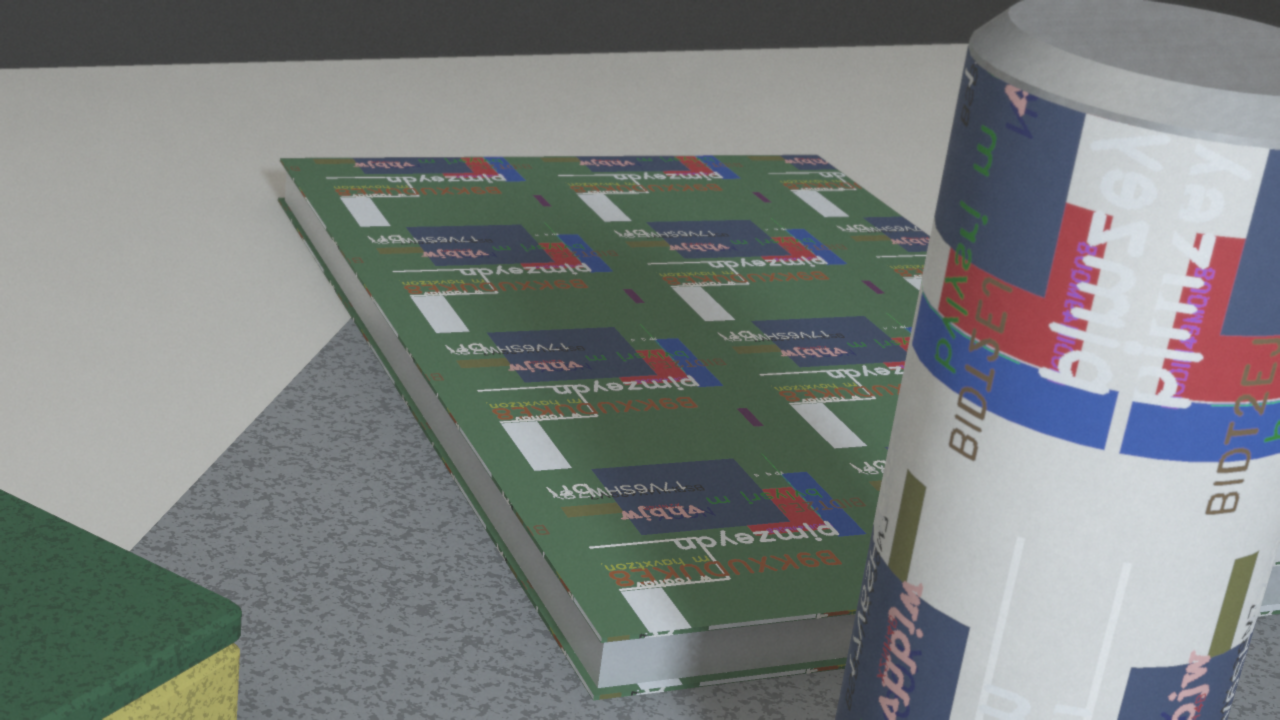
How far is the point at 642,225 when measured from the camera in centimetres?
51.2

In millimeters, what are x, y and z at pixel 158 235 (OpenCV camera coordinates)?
(-125, -32, 497)

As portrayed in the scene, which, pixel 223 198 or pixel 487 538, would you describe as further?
pixel 223 198

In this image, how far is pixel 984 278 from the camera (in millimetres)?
234

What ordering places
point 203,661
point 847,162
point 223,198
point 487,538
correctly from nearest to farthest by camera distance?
point 203,661 < point 487,538 < point 223,198 < point 847,162

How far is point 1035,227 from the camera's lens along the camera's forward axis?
22.7 cm

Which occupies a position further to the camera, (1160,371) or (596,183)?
(596,183)

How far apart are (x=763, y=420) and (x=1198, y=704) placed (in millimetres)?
169

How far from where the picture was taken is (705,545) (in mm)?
356

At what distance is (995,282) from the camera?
0.23m

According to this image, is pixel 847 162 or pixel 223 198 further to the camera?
pixel 847 162

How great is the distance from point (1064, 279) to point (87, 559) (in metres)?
0.16

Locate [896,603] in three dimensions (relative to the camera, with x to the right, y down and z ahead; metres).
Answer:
(0.034, 0.033, 0.256)

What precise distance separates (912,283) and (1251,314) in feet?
0.90

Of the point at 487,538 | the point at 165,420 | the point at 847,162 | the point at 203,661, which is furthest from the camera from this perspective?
the point at 847,162

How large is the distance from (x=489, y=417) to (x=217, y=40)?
39.8 cm

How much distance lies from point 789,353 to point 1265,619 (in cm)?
12.2

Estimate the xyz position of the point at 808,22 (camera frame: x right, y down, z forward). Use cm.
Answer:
(7.8, -15.5, 88.3)

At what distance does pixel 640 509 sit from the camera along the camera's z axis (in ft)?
1.20

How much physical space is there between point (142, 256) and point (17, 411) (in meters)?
0.09

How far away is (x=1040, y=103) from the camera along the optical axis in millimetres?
223

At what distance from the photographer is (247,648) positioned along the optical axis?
0.33m

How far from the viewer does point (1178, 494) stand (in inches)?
9.15
